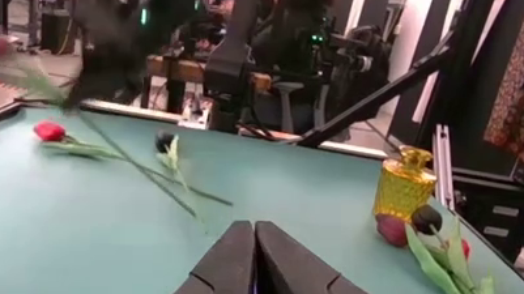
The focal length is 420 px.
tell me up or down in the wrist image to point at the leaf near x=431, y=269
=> down
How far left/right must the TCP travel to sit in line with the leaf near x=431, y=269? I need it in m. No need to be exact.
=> 0.22 to the right
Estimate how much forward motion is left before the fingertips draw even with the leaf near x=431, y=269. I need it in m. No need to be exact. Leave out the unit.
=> 0.29
